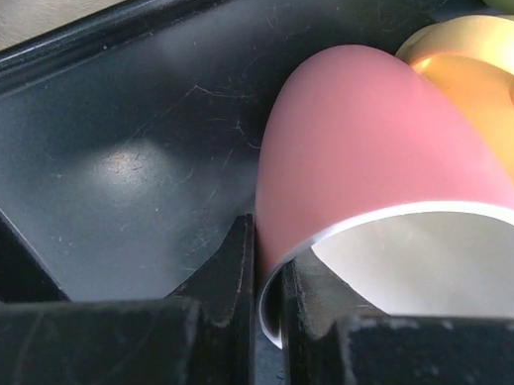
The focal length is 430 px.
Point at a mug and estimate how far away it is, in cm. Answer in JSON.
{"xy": [386, 192], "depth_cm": 9.9}
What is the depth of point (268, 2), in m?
0.171
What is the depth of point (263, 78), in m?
0.185
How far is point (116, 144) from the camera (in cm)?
16.6
